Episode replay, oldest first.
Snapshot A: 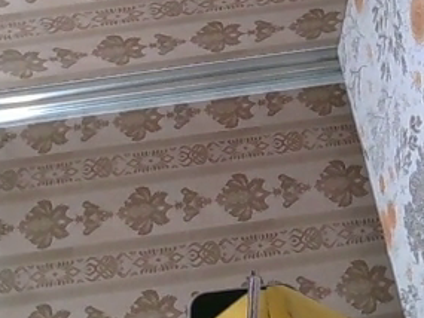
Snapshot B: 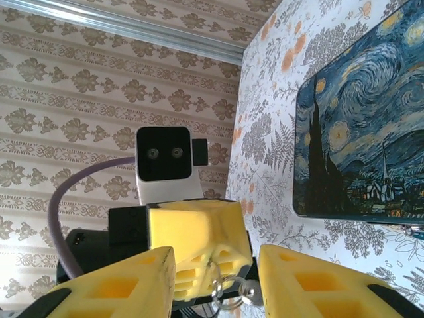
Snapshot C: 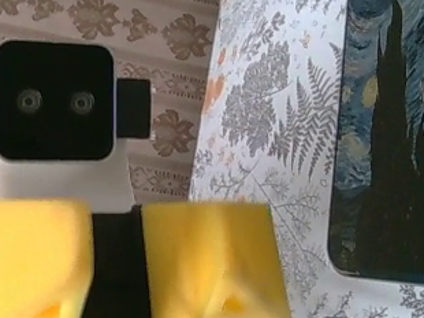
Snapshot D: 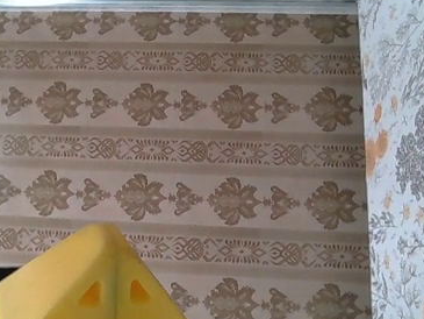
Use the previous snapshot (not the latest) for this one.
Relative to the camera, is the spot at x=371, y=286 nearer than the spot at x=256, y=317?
Nope
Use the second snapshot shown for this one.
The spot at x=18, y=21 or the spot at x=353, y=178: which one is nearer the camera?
That would be the spot at x=353, y=178.
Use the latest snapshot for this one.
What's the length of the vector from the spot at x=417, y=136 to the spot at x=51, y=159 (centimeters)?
It comes to 48.4cm.
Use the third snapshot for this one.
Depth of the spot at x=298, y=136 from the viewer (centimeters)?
Somewhere near 42.7cm.
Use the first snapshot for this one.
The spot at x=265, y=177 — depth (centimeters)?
That's 80.7cm.
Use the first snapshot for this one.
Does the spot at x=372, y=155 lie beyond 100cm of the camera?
Nope
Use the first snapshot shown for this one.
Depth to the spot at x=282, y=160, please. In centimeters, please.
Approximately 81.5cm.
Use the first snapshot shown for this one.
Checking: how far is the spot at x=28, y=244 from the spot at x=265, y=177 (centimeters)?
roughly 33.2cm
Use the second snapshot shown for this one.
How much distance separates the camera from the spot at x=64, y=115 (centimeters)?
70.7cm, roughly.
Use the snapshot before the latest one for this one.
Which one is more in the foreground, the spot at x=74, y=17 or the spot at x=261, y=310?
The closer one is the spot at x=261, y=310.
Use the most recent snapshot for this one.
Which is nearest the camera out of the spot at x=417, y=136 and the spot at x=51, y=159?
That would be the spot at x=417, y=136.
